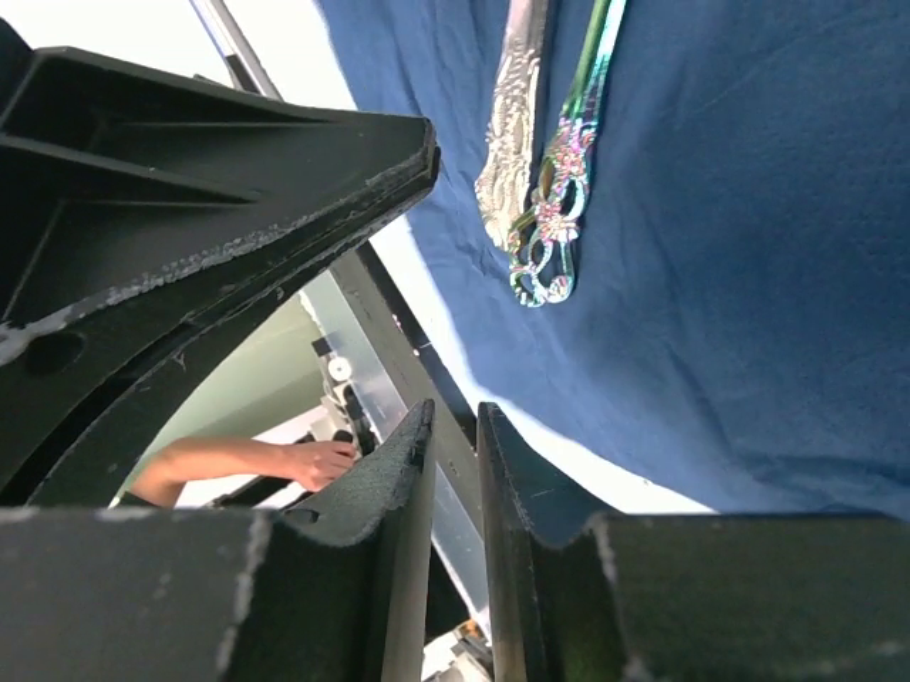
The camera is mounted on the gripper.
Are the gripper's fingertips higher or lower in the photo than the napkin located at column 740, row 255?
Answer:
lower
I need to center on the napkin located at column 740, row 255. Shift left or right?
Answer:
right
